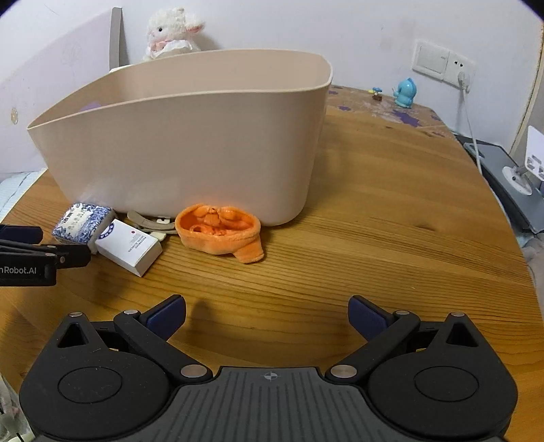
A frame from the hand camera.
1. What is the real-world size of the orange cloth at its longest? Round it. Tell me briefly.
I'd say 0.07m.
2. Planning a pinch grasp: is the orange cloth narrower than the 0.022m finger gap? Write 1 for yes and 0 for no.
0
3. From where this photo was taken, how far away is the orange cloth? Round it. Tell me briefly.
Approximately 0.19m.
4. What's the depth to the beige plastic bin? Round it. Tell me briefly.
It's about 0.13m away.
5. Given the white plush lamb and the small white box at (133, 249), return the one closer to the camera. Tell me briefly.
The small white box, by the look of it.
